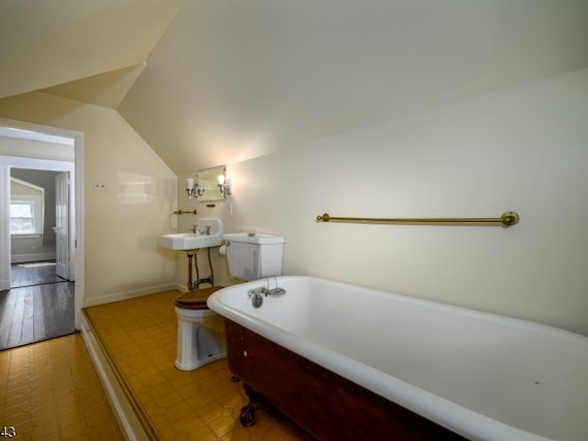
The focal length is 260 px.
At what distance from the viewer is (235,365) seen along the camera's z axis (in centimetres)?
129

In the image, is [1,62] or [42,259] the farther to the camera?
[42,259]

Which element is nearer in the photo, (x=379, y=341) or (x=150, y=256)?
(x=379, y=341)

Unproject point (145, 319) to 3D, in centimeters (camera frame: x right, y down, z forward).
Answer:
(-144, 96, 244)

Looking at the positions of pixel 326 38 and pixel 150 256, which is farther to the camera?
pixel 150 256

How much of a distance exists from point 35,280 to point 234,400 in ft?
16.0

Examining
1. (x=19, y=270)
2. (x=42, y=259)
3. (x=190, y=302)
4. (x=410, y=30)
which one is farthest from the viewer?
(x=42, y=259)

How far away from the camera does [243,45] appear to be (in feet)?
4.96

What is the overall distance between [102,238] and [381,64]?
312 centimetres

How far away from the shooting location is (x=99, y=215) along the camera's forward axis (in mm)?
2753

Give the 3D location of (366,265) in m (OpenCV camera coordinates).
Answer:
(0.45, 0.29, 1.61)

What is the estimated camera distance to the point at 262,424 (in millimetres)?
1273

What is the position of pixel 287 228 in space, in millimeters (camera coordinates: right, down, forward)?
(-50, 66, 2056)

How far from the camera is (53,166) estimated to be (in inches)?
155

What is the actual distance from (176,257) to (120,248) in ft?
2.15

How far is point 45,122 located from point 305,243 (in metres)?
2.72

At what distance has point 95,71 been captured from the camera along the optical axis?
5.86ft

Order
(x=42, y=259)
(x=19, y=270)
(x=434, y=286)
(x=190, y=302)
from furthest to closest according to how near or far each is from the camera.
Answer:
(x=42, y=259) → (x=19, y=270) → (x=190, y=302) → (x=434, y=286)

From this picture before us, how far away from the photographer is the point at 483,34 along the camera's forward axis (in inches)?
40.2

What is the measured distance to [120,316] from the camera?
248 centimetres

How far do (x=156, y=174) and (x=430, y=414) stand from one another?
346cm

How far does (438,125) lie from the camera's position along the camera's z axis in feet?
4.31

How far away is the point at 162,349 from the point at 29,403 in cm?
74
